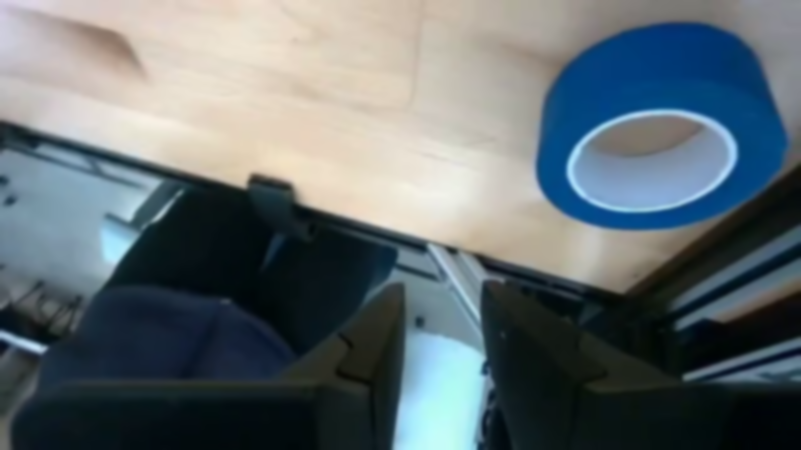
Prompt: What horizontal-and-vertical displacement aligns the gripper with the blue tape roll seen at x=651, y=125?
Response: 72 millimetres to the right, 40 millimetres up.

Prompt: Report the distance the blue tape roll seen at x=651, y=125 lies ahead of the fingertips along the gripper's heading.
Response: 41 millimetres.

